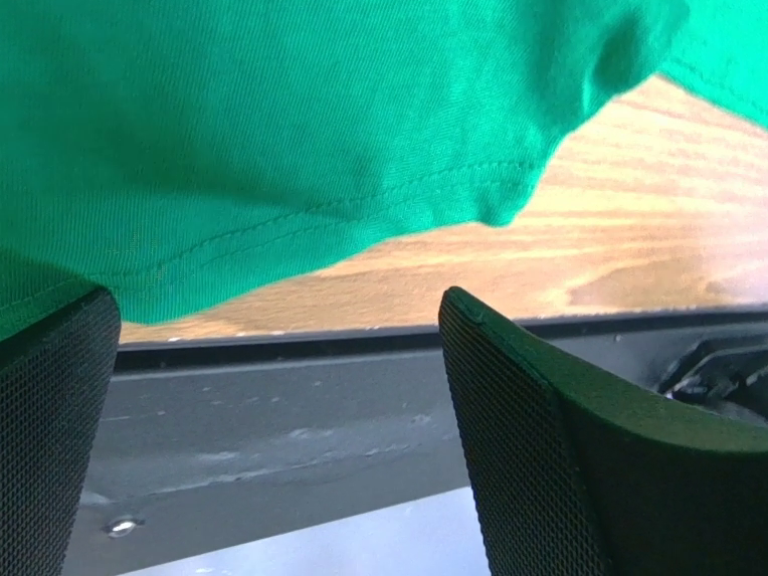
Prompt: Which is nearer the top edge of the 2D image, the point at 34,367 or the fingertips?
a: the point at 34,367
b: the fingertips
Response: b: the fingertips

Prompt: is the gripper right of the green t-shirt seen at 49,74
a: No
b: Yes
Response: b: Yes

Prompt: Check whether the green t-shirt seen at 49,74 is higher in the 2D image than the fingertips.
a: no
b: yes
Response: b: yes

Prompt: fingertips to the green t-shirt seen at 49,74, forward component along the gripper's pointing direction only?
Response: 0.9 centimeters

